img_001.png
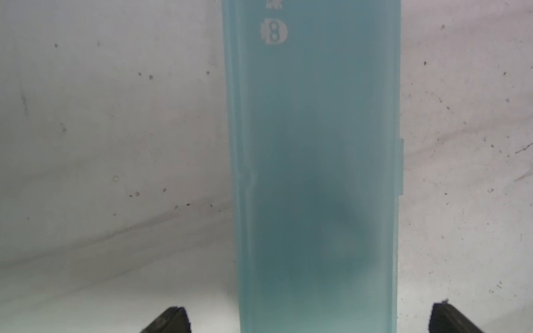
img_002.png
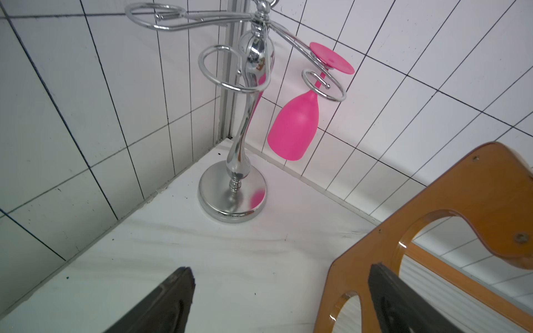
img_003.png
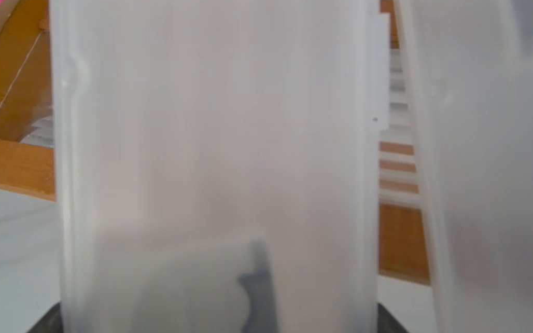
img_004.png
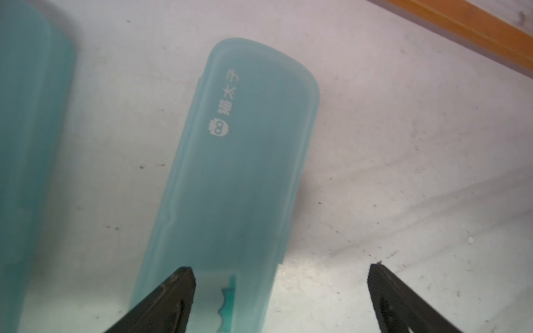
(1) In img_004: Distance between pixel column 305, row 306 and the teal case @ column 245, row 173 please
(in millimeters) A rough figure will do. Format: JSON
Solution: {"estimate_mm": 99}
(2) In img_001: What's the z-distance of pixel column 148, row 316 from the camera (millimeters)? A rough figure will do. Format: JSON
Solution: {"estimate_mm": 128}
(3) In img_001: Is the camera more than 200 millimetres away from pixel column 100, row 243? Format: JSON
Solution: {"estimate": false}
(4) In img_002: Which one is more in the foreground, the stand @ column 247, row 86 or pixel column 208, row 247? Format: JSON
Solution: {"estimate": "stand @ column 247, row 86"}
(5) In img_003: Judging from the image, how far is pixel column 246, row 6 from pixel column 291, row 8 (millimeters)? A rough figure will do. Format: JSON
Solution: {"estimate_mm": 9}
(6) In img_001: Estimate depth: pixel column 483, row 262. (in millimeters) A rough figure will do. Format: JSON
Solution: {"estimate_mm": 136}
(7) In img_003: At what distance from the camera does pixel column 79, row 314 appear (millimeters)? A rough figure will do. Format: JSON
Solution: {"estimate_mm": 70}
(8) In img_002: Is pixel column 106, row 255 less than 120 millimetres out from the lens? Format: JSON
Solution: {"estimate": false}
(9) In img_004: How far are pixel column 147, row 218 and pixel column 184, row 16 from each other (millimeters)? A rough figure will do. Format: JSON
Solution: {"estimate_mm": 117}
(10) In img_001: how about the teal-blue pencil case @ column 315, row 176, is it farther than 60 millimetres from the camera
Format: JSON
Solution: {"estimate": true}
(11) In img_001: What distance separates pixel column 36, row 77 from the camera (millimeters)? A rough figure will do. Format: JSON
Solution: {"estimate_mm": 113}
